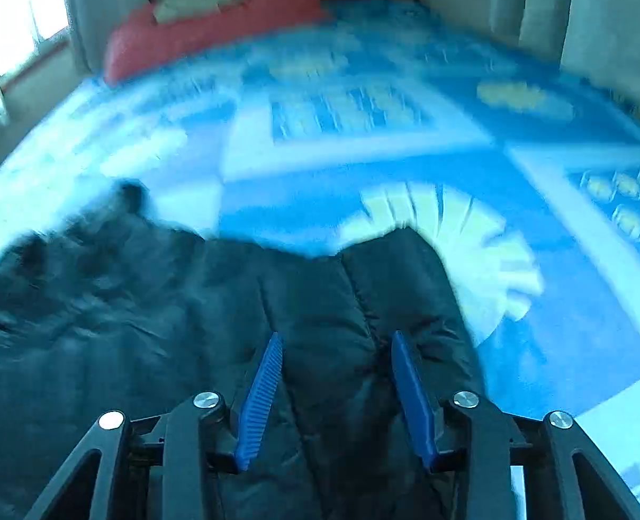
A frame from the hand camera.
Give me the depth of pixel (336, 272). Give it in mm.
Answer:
140 mm.
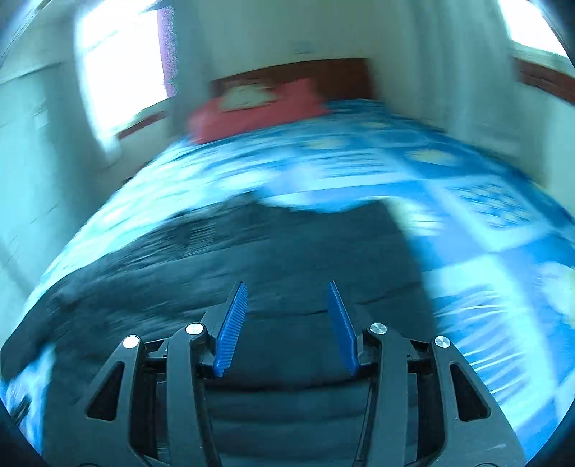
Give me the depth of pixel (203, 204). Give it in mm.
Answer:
460 mm.
